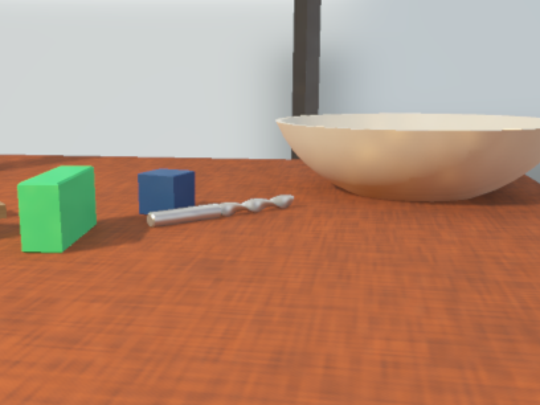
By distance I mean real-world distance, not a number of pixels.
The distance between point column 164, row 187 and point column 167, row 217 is 2.4 centimeters.
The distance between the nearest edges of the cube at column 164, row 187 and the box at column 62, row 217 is 2.9 centimeters.
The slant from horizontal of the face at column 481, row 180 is 40°.
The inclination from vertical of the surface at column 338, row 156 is 38°.
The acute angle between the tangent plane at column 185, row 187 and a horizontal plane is 90°.
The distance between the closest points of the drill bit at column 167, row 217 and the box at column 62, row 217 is 2.3 centimeters.
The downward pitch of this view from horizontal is 10°.
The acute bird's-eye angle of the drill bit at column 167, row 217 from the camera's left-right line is 39°.
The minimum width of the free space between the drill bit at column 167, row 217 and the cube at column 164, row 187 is 0.9 centimeters.
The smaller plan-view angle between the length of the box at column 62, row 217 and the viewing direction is 0°.
